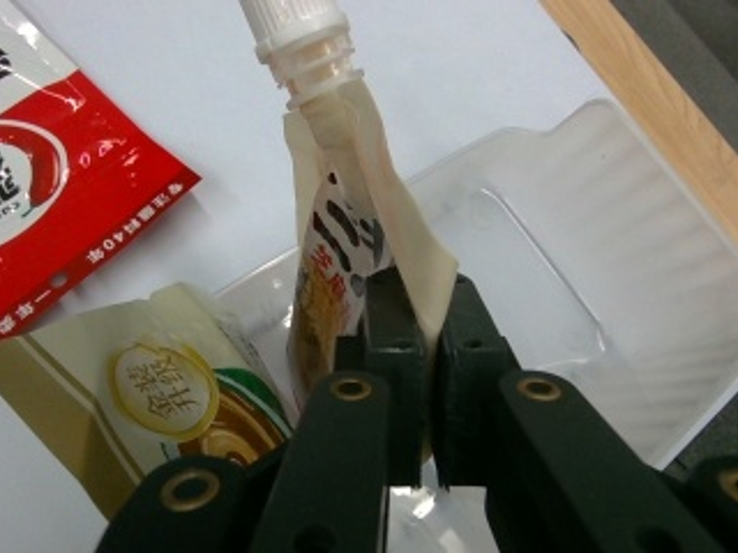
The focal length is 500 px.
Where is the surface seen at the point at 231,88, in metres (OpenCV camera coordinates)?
(-0.079, -0.108, 0.286)

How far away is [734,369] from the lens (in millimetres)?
213

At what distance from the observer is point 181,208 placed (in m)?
0.259

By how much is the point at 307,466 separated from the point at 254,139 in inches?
9.88

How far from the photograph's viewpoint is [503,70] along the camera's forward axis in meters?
0.335

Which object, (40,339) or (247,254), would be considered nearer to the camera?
(40,339)

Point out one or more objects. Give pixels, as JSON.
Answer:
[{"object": "tan spouted pouch", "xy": [344, 217]}, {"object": "clear plastic tray", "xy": [621, 231]}]

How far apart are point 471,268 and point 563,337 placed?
0.066 m

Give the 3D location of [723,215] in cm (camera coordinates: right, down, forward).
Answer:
(26.6, -4.6, 37.3)

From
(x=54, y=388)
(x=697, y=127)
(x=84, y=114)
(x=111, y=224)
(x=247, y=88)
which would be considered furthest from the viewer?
(x=697, y=127)

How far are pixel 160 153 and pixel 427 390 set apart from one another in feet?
0.724

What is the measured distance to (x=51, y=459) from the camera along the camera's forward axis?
0.701 ft

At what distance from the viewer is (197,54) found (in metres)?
0.288

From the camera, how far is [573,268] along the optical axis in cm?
29.4

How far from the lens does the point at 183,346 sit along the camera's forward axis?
0.113 m

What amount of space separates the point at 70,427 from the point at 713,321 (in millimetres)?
263

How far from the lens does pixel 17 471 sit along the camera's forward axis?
0.686 ft

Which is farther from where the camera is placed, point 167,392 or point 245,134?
point 245,134
